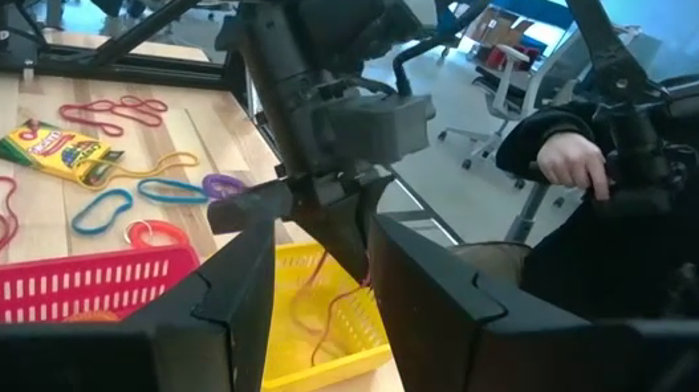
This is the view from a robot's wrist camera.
Q1. How long is a straight line from the fingertips to the yellow tray seen at [354, 315] in cm? No need to be exact. Use a full sentence.
A1. The yellow tray seen at [354, 315] is located 31 cm from the end effector's fingertips.

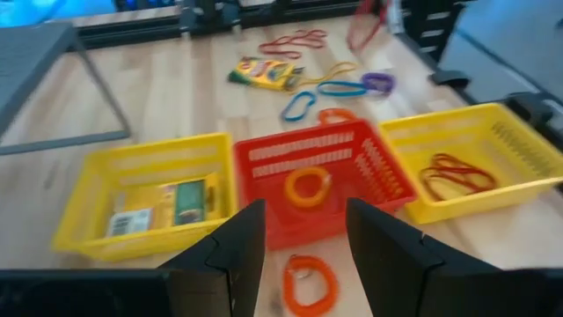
Q2. How long is a straight line from the fingertips to the red tray seen at [340, 146] in cm? No need to be exact. Use a full sentence.
A2. The red tray seen at [340, 146] is located 23 cm from the end effector's fingertips.

